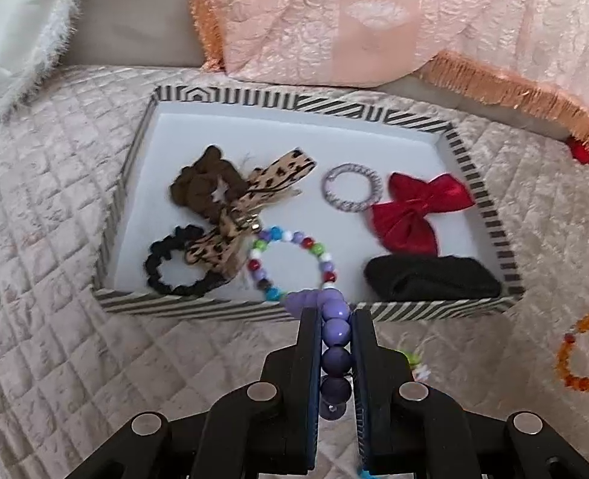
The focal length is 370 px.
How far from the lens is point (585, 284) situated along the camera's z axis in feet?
1.086

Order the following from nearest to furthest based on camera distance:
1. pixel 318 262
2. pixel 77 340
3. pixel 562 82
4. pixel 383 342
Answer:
pixel 77 340
pixel 383 342
pixel 318 262
pixel 562 82

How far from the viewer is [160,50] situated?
1.466ft

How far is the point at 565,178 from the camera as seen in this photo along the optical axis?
44.8 centimetres

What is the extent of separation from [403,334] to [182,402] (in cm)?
16.8

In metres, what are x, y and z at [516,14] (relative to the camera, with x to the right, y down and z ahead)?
(0.280, -0.294, 0.353)

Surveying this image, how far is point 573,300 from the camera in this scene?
0.314 m

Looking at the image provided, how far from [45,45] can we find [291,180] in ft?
1.043

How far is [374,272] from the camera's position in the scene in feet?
0.897

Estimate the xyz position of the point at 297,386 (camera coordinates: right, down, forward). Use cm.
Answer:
(0.0, 3.5, 8.3)

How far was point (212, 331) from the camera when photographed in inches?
9.77

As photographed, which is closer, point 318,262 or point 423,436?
point 423,436

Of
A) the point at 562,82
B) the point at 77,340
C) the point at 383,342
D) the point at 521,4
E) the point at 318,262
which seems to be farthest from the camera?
the point at 562,82

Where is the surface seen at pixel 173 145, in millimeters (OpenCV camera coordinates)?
(-118, -89, 339)

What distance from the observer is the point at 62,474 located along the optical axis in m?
0.166

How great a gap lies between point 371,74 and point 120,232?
0.346 metres

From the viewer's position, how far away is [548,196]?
410 millimetres

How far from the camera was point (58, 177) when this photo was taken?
0.303m

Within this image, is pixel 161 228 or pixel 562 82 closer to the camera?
pixel 161 228

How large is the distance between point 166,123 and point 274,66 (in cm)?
15.8

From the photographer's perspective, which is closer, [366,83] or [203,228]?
[203,228]

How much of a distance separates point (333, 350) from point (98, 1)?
20.61 inches

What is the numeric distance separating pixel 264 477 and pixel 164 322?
4.84 inches
